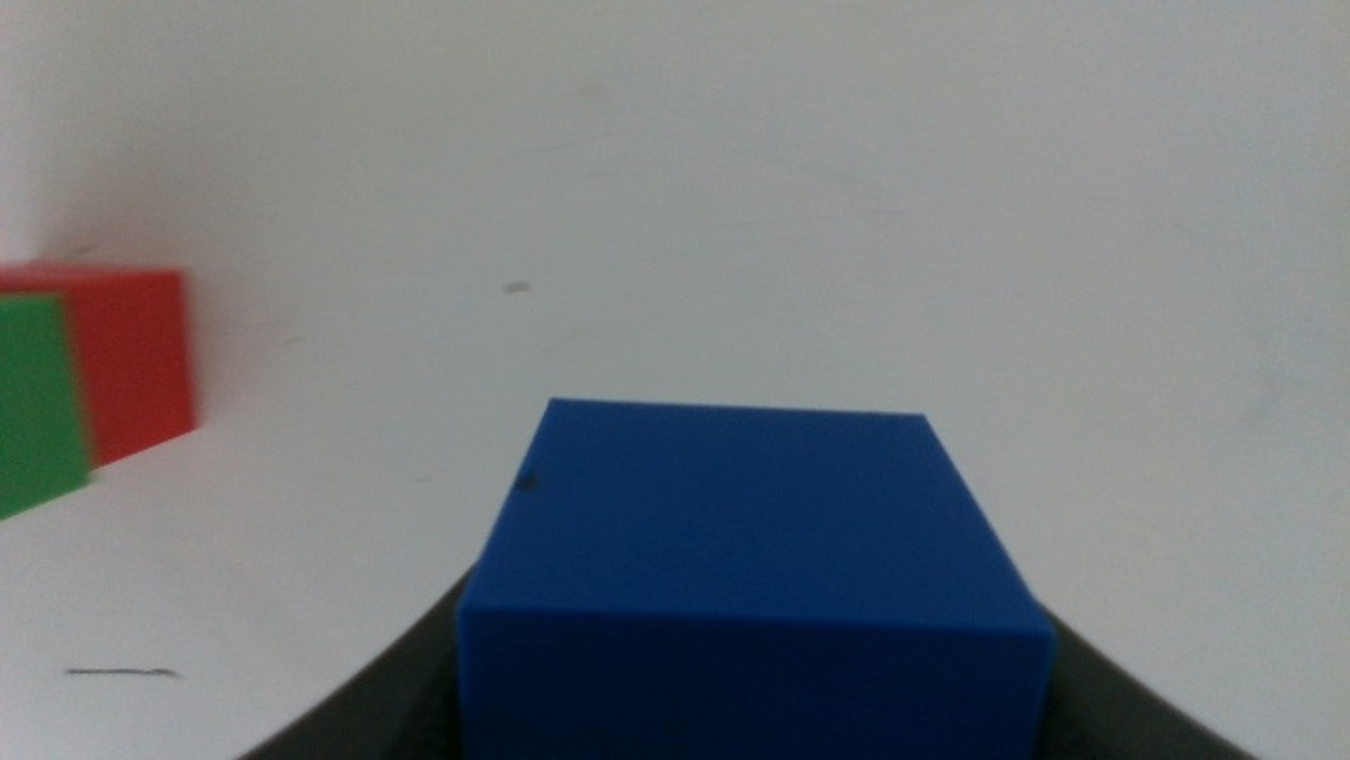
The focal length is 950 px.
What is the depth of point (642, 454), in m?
0.115
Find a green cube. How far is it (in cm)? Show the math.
Location: (45, 446)
Edges: (45, 296), (45, 499)
Span in the image = 499 - 296 = 203 px
Actual span ≈ 5.1 cm
Depth = focal length × actual span / span in the image = 950 × 5.1 / 203 = 23.9 cm
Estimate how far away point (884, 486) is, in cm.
11.0
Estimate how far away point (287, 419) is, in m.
0.291
